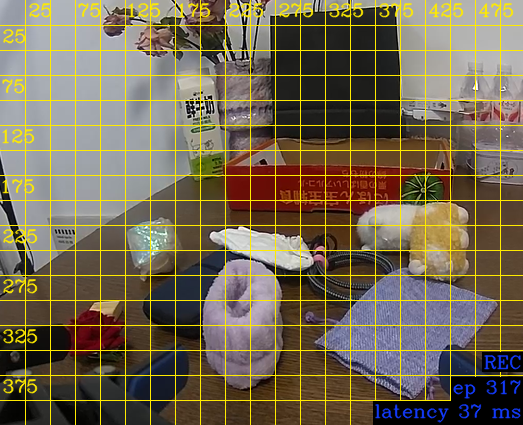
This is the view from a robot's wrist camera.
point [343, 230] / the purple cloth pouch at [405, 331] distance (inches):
8.7
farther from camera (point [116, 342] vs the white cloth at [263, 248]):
white cloth at [263, 248]
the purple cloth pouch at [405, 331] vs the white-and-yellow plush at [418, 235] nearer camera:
purple cloth pouch
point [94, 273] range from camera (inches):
17.7
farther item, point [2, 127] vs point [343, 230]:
point [2, 127]
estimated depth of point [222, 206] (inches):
24.2
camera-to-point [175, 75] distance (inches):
36.5
